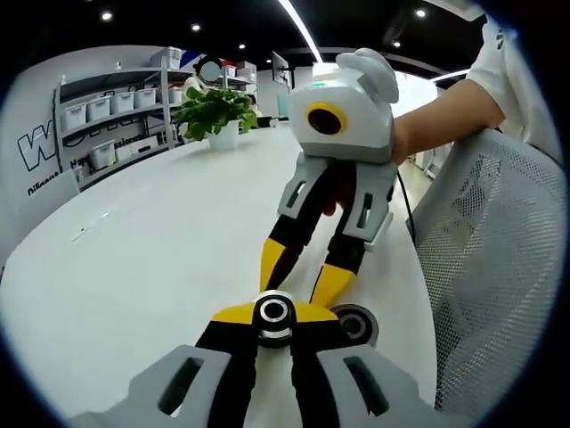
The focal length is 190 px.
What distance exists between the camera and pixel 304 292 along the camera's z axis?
156 millimetres

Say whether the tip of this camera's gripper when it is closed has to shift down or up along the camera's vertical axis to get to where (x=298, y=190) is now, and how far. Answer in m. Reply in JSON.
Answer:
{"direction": "up", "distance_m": 0.082}

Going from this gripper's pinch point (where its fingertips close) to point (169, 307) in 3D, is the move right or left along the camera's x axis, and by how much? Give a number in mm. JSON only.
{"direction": "left", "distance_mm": 106}

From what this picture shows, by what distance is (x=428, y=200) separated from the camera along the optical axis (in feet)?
0.705

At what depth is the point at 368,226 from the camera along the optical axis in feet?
0.389

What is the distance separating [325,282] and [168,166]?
0.717m

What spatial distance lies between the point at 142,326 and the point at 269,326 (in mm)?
119

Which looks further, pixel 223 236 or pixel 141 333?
pixel 223 236

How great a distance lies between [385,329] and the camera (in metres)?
0.113

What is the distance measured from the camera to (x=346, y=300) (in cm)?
14.5

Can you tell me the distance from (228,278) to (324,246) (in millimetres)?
110

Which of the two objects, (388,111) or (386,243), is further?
(386,243)

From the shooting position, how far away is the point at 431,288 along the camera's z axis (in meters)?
0.148

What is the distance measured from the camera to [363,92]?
0.274ft

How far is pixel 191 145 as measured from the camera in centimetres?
107.1

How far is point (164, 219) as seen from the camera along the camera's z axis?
10.68 inches

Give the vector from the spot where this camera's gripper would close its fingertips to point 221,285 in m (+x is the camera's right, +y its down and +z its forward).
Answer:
(-0.060, 0.006, 0.047)

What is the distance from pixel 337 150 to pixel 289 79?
2421 mm

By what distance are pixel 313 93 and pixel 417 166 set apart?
4.818 meters

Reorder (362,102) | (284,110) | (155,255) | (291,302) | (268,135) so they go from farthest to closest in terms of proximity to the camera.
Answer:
(284,110) > (268,135) > (155,255) > (291,302) > (362,102)

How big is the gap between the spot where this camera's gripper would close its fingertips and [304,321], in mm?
36

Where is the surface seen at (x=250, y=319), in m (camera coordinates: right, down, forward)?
(-0.016, 0.054, 0.088)

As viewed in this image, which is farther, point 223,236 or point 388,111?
point 223,236

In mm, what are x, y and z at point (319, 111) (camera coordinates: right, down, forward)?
(24, -66, 103)

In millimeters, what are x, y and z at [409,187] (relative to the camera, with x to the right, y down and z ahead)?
(1976, -455, 2401)

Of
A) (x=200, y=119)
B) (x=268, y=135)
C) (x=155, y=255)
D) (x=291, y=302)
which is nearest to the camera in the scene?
(x=291, y=302)

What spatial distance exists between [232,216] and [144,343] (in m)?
0.209
